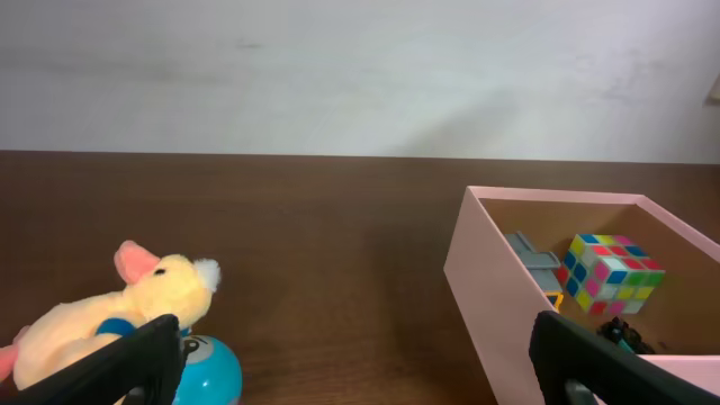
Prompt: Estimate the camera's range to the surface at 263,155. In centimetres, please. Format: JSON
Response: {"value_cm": 61}

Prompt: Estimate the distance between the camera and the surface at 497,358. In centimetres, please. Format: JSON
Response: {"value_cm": 27}

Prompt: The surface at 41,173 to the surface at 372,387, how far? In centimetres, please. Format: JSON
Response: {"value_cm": 53}

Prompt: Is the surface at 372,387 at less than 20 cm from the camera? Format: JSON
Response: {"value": false}

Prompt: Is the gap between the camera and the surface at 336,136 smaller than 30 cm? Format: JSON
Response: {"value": false}

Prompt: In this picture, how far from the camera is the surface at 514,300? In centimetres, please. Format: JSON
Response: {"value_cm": 26}

